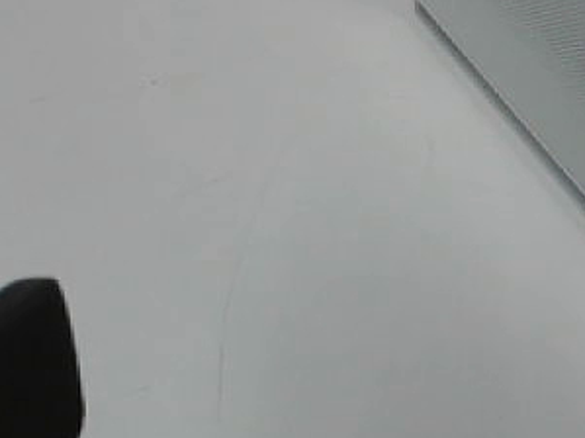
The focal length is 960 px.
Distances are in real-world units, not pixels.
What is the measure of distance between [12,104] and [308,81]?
0.147 metres

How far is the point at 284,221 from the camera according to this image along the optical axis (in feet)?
1.475

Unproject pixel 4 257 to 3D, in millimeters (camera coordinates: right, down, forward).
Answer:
(-124, 16, 447)

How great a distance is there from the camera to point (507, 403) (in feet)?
1.273

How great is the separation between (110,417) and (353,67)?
21.8cm

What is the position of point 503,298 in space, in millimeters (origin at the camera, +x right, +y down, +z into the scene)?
(92, 35, 417)

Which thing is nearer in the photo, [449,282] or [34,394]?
[34,394]

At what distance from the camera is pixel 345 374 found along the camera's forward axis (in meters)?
0.401

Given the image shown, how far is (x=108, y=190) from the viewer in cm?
46.7

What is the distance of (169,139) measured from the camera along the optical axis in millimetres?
484

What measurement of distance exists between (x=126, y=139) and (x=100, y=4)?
10.6 centimetres

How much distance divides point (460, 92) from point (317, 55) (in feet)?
0.264

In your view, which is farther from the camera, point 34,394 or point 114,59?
point 114,59

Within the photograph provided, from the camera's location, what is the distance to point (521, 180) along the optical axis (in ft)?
1.497

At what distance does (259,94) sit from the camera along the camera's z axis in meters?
0.501

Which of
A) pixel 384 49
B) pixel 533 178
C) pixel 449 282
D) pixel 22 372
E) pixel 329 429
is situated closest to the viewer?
pixel 22 372

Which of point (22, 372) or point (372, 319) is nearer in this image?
point (22, 372)

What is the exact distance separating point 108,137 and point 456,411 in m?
0.218

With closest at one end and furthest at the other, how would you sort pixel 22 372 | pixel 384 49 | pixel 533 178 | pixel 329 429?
pixel 22 372 < pixel 329 429 < pixel 533 178 < pixel 384 49

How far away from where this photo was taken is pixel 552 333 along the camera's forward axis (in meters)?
0.405

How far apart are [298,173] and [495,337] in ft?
0.413

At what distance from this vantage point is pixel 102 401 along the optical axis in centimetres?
40.1

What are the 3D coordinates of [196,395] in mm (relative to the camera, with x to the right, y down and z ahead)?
(-37, 70, 400)
